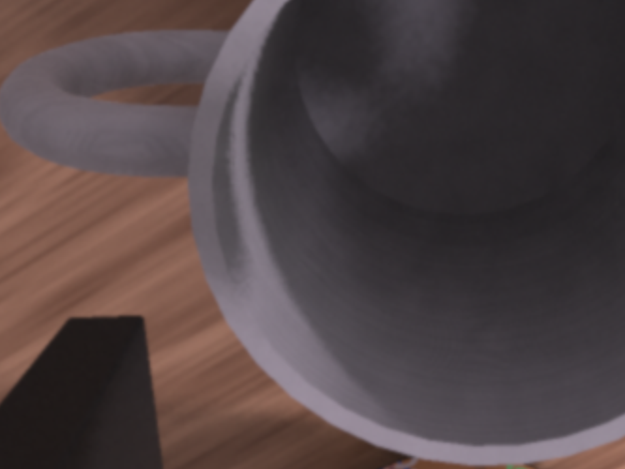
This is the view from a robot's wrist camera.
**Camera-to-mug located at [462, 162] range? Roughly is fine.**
22 cm or so.

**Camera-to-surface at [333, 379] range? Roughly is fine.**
14 cm or so.

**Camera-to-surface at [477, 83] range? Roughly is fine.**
21 cm or so.

